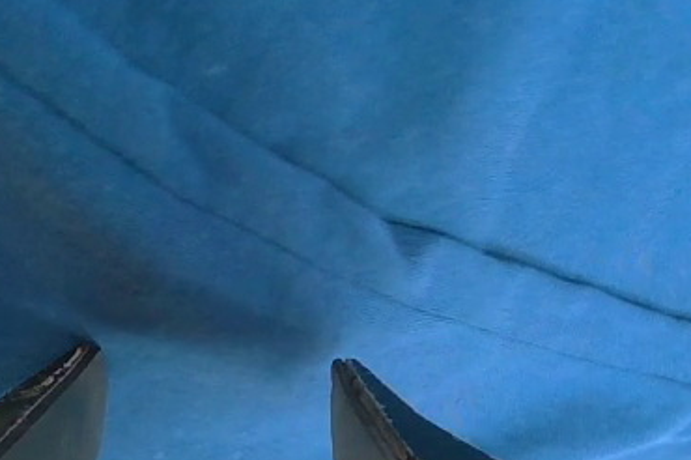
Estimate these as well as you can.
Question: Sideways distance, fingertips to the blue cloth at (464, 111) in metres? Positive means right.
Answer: 0.048

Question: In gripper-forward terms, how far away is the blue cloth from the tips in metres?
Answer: 0.036

